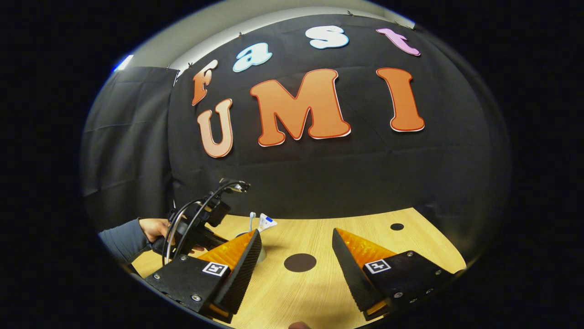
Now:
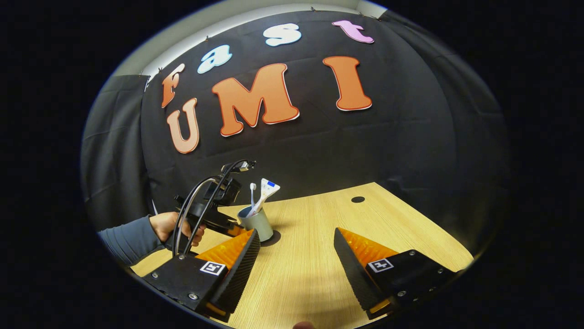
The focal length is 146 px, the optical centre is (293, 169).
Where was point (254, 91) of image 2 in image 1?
[301, 98]
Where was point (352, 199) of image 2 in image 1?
[391, 226]
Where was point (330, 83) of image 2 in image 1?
[384, 98]
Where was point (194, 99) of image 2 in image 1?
[229, 100]
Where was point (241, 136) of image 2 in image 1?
[281, 148]
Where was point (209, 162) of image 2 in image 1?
[240, 171]
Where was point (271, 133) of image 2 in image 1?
[316, 148]
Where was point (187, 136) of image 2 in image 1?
[219, 140]
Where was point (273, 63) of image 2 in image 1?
[321, 68]
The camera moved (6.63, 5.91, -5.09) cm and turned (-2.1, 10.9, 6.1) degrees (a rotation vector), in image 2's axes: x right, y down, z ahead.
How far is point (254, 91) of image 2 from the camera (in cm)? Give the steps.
In image 1: (301, 98)
Lens distortion: too large to triangulate
Estimated depth ≈ 52.3 cm
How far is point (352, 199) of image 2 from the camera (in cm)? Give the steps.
In image 1: (391, 226)
Lens distortion: too large to triangulate
Estimated depth ≈ 51.8 cm
